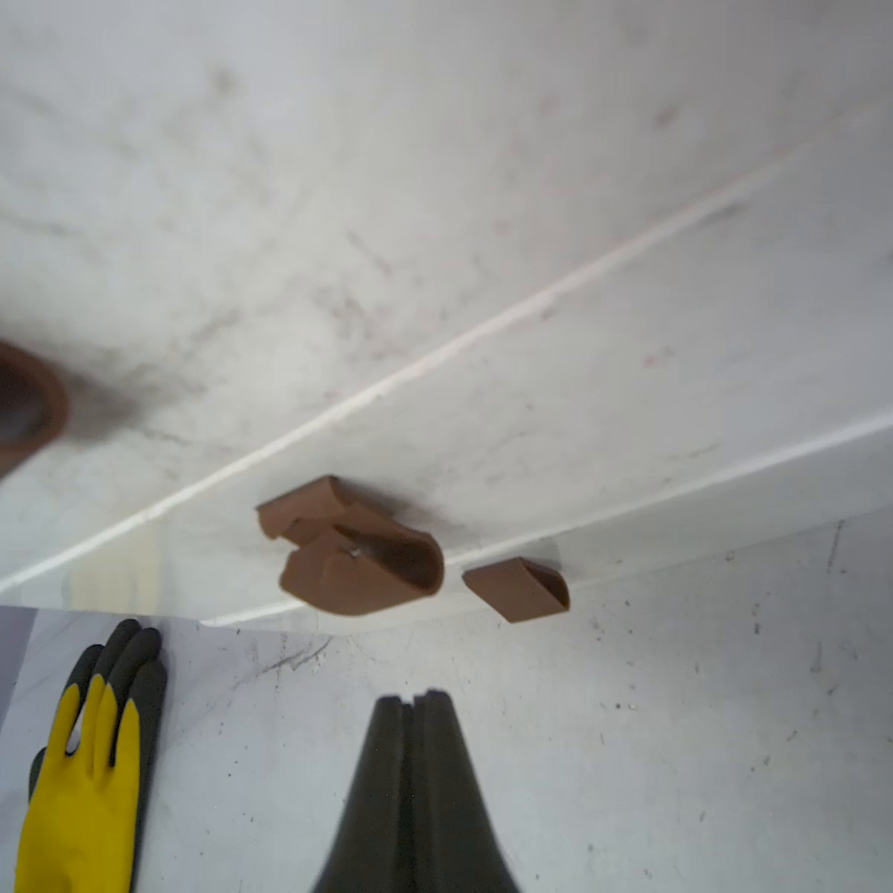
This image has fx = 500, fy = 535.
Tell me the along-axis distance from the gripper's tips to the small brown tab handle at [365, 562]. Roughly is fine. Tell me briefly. It's 27 mm.
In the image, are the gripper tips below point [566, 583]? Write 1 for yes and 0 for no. 1.
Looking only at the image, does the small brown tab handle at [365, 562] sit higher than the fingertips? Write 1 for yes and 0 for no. 1.
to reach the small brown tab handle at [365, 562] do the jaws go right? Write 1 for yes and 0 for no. 0
